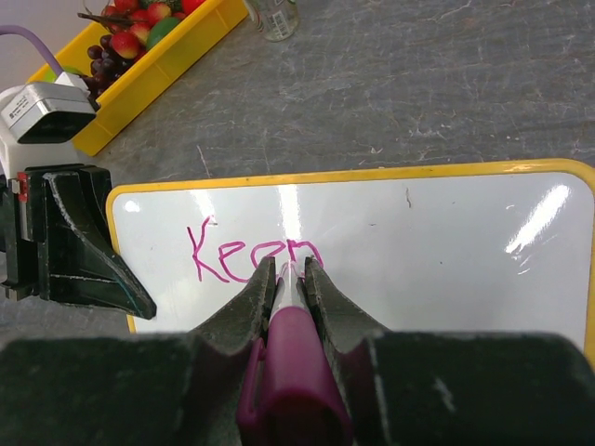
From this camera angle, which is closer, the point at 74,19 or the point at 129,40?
the point at 129,40

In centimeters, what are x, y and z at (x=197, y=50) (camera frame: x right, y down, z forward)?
(-15.4, -27.2, 56.6)

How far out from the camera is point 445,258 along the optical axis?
0.605 ft

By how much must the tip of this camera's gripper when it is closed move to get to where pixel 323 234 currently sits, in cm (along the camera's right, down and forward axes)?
(1.8, -1.2, 5.9)

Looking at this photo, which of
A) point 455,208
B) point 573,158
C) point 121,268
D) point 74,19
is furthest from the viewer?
point 74,19

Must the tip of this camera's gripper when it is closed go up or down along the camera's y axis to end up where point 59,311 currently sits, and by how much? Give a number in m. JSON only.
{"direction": "down", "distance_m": 0.091}

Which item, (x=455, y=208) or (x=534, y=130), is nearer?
(x=455, y=208)

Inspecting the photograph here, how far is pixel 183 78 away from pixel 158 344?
61.4cm

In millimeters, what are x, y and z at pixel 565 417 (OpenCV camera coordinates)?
(23, 16, 30)

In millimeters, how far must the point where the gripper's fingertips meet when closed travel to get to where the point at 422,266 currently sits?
80

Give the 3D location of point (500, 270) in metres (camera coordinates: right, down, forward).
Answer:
(0.100, 0.023, 0.175)

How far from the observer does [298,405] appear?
0.207 feet

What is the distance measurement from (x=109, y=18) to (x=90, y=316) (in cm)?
45.5

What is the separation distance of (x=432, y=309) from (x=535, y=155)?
0.703ft

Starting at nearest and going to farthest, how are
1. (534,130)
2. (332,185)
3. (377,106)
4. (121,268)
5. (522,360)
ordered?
(522,360) < (332,185) < (121,268) < (534,130) < (377,106)

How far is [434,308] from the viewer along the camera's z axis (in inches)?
7.54

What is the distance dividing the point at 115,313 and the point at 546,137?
1.553 ft

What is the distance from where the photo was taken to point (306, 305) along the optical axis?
0.111m

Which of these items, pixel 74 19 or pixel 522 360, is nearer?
pixel 522 360

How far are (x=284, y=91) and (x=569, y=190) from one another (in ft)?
1.243

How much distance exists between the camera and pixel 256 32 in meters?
0.559

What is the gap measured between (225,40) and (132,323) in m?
0.476

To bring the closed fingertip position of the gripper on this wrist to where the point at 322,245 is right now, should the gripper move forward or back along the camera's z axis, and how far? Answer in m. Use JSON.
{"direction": "forward", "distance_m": 0.061}

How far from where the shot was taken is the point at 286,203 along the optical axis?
21.3cm

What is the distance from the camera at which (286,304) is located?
107 mm

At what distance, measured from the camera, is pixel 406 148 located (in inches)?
14.55

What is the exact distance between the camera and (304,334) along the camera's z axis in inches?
3.34
